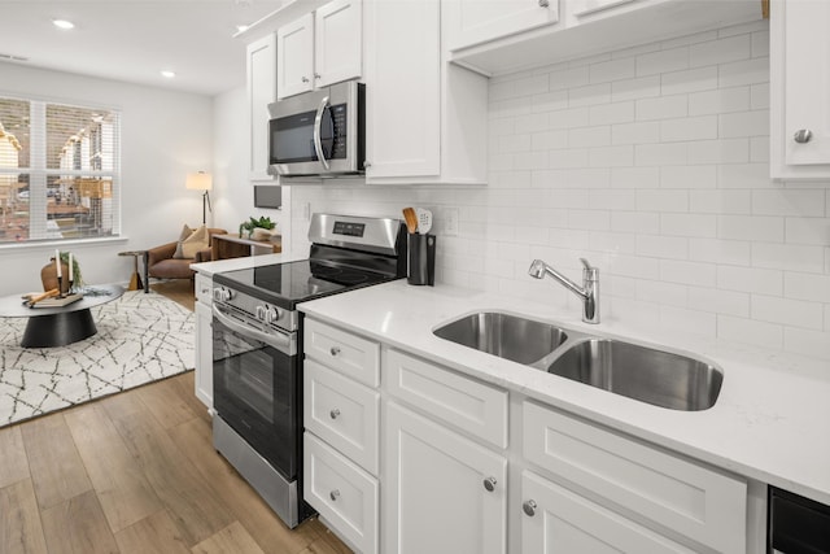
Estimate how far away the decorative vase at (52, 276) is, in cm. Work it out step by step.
Endpoints: (53, 258), (53, 289)
Actual span ≈ 29.4 cm
Span in pixels = 289 − 258 = 31 px
Focal length ≈ 450 px
Distance from the camera = focal length × actual span ÷ span in pixels = 450 × 29.4 ÷ 31 = 426.8 cm
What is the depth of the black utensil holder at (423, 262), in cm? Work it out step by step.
Endpoints: (421, 233), (420, 285)
Actual span ≈ 24.0 cm
Span in pixels = √((421 − 420)² + (285 − 233)²) = 52 px
Distance from the camera = focal length × actual span ÷ span in pixels = 450 × 24.0 ÷ 52 = 207.7 cm
